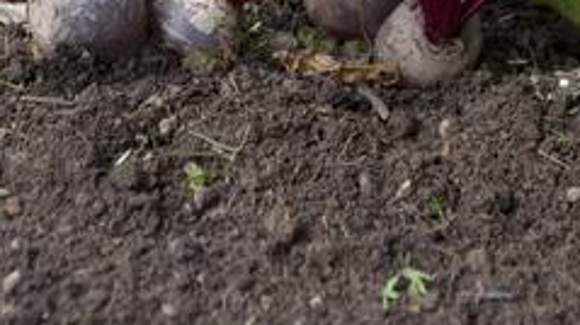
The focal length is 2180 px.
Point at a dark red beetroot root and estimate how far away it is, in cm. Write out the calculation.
Pixel: (197, 23)
Endpoints: (156, 18), (236, 27)
Apparent size = sqrt((236 - 156)**2 + (27 - 18)**2) = 81 px
Actual size ~ 5.2 cm
Depth = focal length * actual size / apparent size = 2180 * 5.2 / 81 = 140.0 cm
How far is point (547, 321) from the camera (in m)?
1.195
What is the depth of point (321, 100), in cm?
135.1
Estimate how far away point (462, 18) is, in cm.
137.1
